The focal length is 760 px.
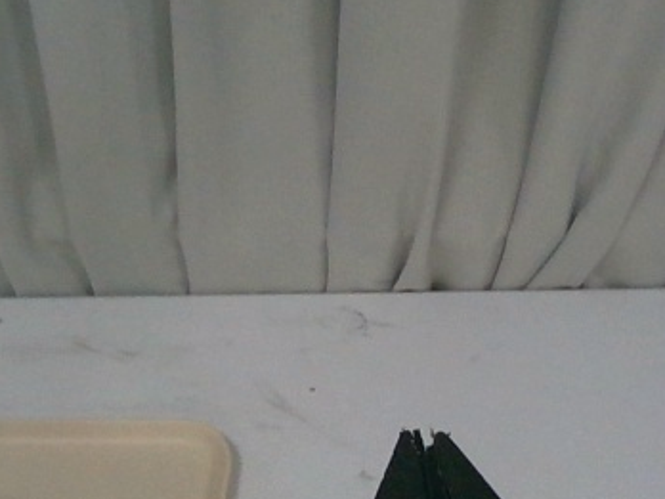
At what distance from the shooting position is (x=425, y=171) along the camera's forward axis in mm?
492

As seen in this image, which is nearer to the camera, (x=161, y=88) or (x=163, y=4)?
(x=163, y=4)

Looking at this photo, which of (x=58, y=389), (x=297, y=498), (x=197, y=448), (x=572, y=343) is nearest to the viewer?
(x=297, y=498)

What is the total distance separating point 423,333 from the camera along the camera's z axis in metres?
0.541

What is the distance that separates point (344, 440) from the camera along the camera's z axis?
17.79 inches

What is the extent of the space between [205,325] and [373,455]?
16.9cm

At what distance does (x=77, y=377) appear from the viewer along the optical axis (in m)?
0.500

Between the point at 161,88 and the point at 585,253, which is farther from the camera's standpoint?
the point at 585,253

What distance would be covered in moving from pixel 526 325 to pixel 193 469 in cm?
25.9

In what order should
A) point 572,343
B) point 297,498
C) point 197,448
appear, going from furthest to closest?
1. point 572,343
2. point 197,448
3. point 297,498

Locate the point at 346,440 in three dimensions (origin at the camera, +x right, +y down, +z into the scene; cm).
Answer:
(0.9, 11.5, 45.2)

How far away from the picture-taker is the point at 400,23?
427 millimetres

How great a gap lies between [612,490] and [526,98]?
240mm

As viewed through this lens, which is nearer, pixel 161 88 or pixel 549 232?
pixel 161 88

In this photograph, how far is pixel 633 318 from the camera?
55.9cm

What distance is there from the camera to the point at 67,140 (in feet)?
1.558

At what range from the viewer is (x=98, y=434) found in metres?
0.442

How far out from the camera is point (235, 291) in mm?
574

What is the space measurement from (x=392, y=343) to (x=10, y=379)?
0.846 ft

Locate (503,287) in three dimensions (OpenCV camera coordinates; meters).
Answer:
(0.131, 0.030, 0.582)

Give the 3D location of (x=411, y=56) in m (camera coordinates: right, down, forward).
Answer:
(0.045, -0.109, 0.437)

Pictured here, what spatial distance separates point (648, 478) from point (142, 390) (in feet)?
1.023

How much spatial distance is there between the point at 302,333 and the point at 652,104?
272mm
